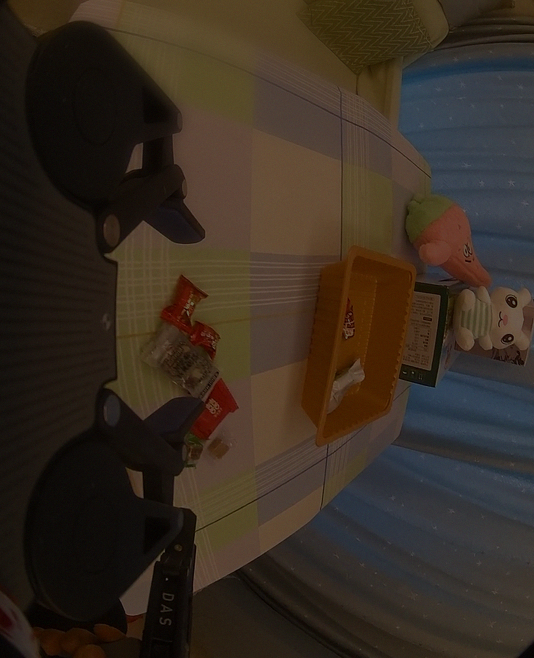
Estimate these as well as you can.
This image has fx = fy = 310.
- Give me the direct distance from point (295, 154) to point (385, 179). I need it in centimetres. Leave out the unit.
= 24.5
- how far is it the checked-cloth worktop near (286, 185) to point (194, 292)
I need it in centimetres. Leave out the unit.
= 18.0
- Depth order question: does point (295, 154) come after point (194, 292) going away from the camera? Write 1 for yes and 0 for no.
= 1
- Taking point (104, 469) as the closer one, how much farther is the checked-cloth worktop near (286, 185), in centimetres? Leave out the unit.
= 29.7
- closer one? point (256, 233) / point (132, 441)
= point (132, 441)
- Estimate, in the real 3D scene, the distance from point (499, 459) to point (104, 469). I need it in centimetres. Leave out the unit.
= 91.5
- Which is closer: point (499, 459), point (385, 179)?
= point (385, 179)
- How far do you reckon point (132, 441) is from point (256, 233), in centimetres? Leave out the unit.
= 29.7
